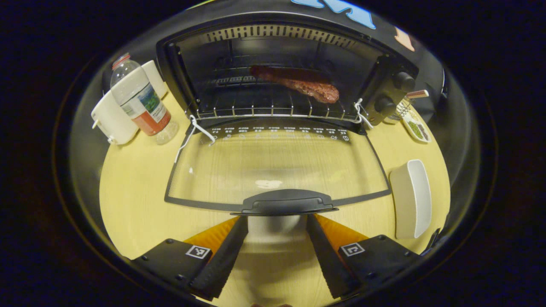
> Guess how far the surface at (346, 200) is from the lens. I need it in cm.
15.2
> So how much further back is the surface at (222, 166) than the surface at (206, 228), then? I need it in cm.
4.1
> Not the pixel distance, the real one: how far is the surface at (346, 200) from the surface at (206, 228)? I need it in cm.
18.1
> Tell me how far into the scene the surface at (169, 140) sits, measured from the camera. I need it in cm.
18.8
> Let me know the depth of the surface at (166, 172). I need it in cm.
16.4
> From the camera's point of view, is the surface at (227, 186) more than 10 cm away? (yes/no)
yes
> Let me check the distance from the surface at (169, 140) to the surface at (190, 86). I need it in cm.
11.9
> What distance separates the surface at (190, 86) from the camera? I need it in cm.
13.3
